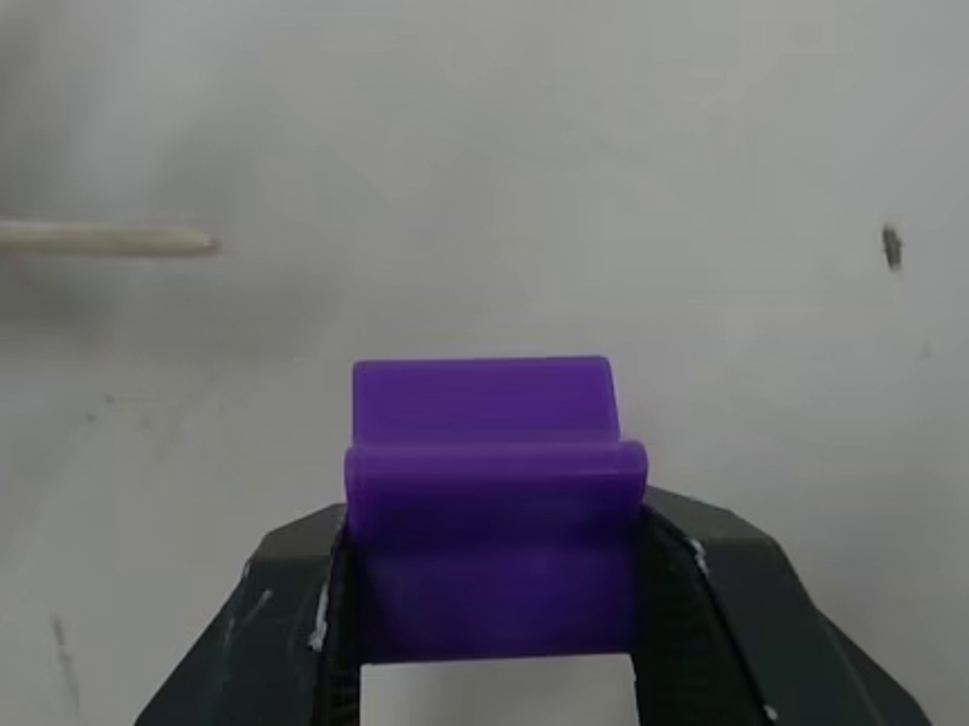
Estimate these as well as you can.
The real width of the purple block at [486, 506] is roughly 1.1 inches.
